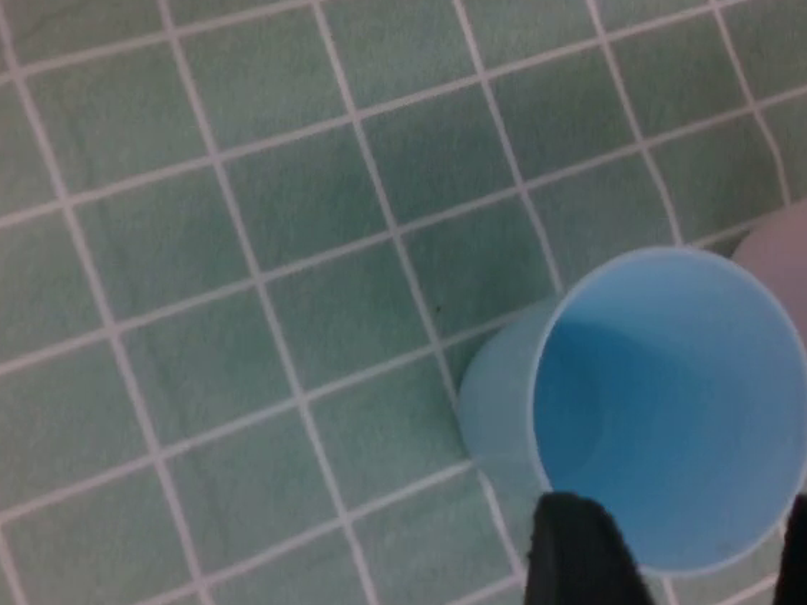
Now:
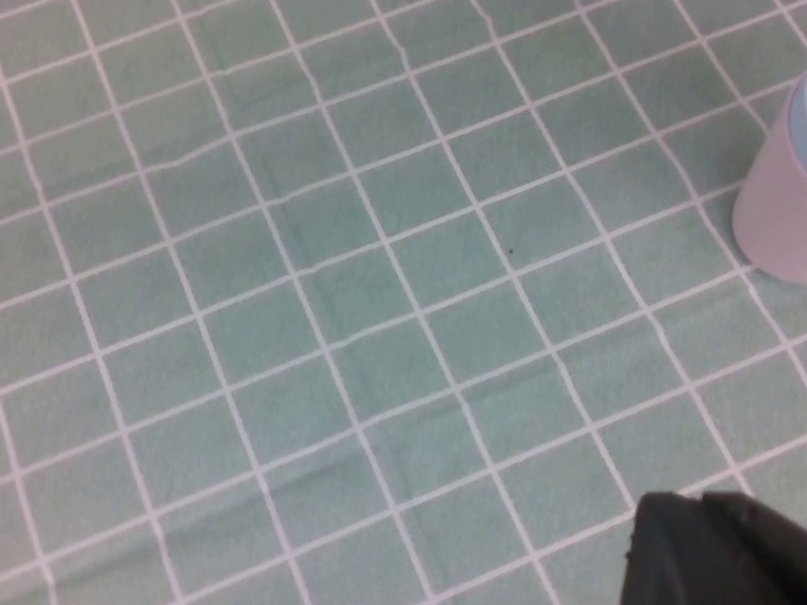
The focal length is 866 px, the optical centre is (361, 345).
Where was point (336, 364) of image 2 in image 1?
[145, 415]
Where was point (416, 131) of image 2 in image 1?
[285, 17]
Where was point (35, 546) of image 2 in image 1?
out of view
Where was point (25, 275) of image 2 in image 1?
out of view
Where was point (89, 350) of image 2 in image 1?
out of view
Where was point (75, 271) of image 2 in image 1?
out of view
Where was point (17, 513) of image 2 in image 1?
out of view
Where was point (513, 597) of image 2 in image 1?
out of view
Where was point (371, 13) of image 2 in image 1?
out of view
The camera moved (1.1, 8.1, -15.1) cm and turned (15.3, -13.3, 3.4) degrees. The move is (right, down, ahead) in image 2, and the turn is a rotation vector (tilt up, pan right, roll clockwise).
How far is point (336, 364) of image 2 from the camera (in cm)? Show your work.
In image 1: (145, 415)
Lens distortion: small
With the camera's turn undone = (145, 415) rotated by (-15.3, 13.3, -3.4) degrees = (356, 661)
Shift in y = 661 - 364 = 297 px
Pixels from centre = 661 - 345 = 316 px
Depth = (focal length * move down - pixels from centre * move ahead) / shift = (866 * 8.1 - 316 * (-15.1)) / 297 = (7014.6 - (-4771.6)) / 297 = 11786.2 / 297 = 39.7 cm
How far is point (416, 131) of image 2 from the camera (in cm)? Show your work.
In image 1: (285, 17)
Lens distortion: small
With the camera's turn undone = (285, 17) rotated by (-15.3, 13.3, -3.4) degrees = (475, 261)
Shift in y = 261 - 131 = 130 px
Pixels from centre = 261 - 345 = -84 px
Depth = (focal length * move down - pixels from centre * move ahead) / shift = (866 * 8.1 - (-84) * (-15.1)) / 130 = (7014.6 - 1268.4) / 130 = 5746.2 / 130 = 44.2 cm
